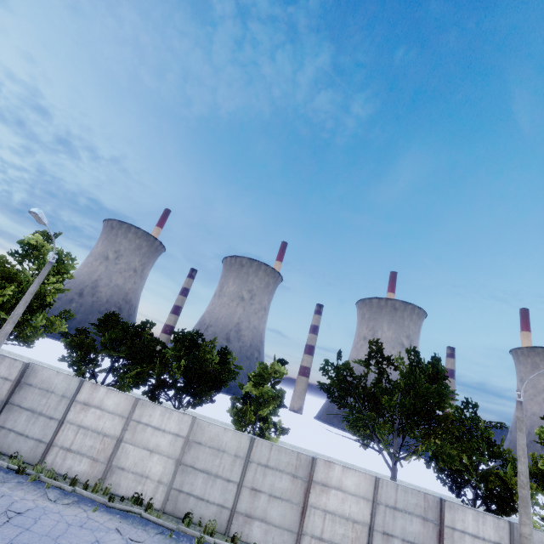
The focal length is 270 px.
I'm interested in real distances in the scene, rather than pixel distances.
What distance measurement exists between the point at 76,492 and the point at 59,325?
12.3m

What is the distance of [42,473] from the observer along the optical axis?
11.5 metres

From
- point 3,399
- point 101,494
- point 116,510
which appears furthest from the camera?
point 3,399

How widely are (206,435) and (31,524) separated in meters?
6.06

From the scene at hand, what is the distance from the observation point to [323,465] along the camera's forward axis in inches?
484

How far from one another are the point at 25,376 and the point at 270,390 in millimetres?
13062

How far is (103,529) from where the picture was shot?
9.46 m

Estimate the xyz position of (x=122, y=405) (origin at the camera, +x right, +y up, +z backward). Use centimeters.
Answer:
(-709, -632, -1293)

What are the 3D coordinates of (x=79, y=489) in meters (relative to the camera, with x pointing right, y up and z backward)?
(-7.82, -8.83, -11.05)

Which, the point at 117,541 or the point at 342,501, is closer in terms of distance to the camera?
the point at 117,541

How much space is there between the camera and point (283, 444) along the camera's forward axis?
3344 centimetres

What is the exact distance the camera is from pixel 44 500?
9992 mm

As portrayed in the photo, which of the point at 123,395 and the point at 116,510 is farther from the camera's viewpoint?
the point at 123,395

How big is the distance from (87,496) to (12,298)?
1133 cm

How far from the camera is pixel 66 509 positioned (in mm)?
9859

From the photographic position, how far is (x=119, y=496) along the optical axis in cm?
1162

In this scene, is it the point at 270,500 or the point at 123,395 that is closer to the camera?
the point at 270,500

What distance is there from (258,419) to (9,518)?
12.3m

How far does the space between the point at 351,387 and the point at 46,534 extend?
16.6 meters

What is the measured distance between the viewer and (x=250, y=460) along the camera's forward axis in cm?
1216

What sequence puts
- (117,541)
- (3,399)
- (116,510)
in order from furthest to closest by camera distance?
(3,399) > (116,510) > (117,541)

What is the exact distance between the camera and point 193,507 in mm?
11562

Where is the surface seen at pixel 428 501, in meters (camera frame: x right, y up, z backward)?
(6.87, -10.08, -11.92)
